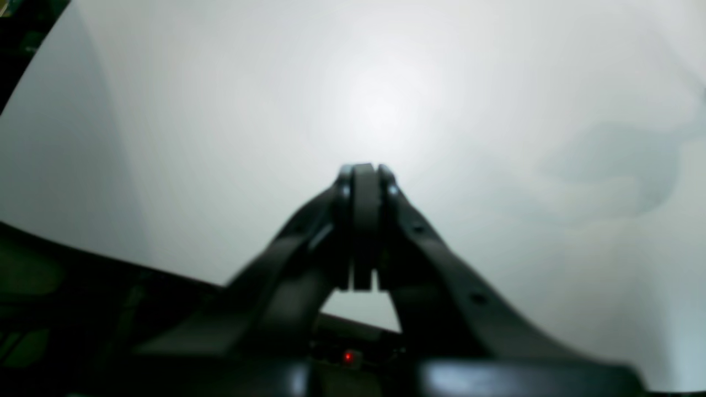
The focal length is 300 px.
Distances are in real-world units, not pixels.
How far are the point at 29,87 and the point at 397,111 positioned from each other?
30.1cm

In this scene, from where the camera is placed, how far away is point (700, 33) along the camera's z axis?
0.969 ft

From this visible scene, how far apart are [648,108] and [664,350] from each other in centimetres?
20.2

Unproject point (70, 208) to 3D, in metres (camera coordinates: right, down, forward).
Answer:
(-0.206, 0.005, 0.212)

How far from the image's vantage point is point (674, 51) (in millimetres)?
286

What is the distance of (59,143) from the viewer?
0.740 ft

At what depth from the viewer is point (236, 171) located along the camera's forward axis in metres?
0.23

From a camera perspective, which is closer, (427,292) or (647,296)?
(427,292)

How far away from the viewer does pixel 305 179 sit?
22.7 cm

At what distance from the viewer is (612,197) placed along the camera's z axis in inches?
9.29

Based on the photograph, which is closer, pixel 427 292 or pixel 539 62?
pixel 427 292

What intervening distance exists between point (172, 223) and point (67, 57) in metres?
0.18

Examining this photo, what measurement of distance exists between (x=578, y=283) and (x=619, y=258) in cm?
4.1

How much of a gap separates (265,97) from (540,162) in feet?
0.76

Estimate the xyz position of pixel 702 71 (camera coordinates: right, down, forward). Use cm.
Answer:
(33.2, -12.5, 28.0)

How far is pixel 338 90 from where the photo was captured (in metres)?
0.25

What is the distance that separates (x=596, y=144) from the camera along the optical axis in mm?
249

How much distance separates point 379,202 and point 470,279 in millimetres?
43

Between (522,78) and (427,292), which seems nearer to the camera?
(427,292)

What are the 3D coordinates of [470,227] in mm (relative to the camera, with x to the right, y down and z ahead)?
(83, 20, 223)

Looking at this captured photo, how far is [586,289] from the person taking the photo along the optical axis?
214 mm
